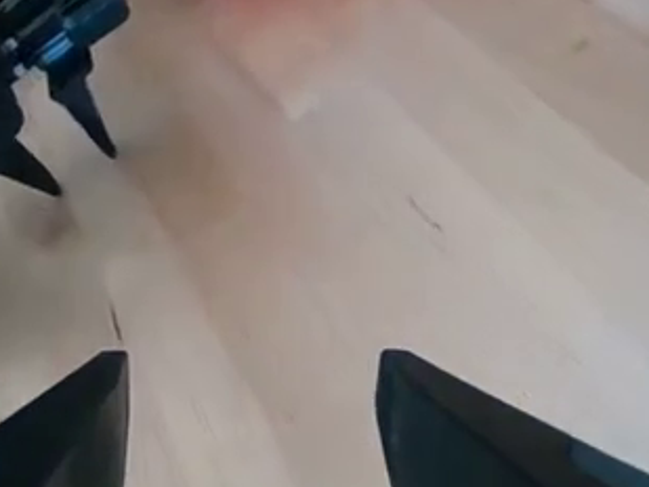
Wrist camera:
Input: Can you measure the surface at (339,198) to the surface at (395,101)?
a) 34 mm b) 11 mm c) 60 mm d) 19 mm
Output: c
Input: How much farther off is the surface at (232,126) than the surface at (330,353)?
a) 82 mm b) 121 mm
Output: a
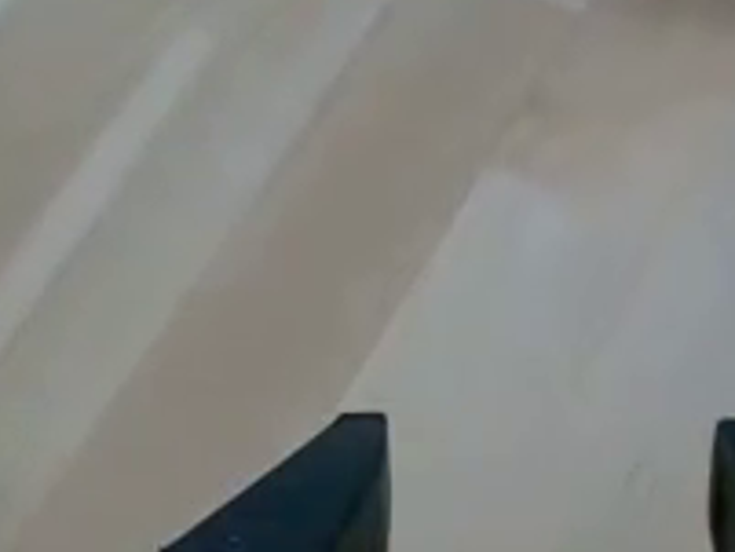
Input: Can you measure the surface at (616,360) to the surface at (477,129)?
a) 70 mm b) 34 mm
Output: a
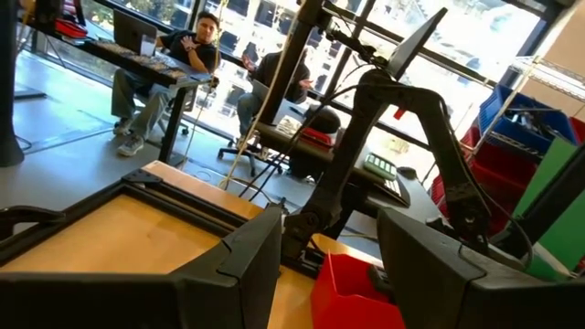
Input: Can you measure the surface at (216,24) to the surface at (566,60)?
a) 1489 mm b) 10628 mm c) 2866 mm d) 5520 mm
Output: c
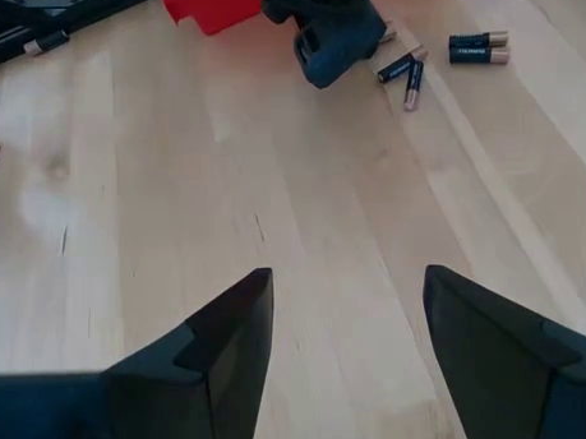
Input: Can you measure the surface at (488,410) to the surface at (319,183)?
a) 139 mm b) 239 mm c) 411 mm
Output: b
